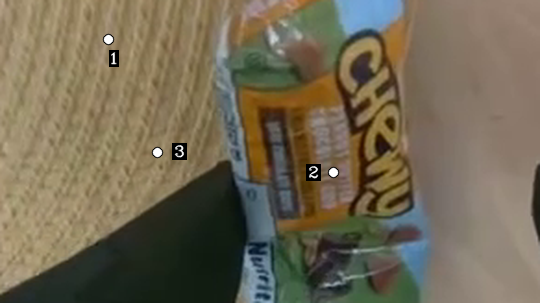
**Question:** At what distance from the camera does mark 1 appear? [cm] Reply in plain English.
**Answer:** The depth is 10.9 centimetres.

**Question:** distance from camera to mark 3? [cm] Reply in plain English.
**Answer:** The camera is 11.7 centimetres from mark 3.

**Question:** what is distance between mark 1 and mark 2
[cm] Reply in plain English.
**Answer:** Looks like 4.9 centimetres.

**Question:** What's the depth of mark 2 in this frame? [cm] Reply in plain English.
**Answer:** Roughly 8.9 centimetres from the viewpoint.

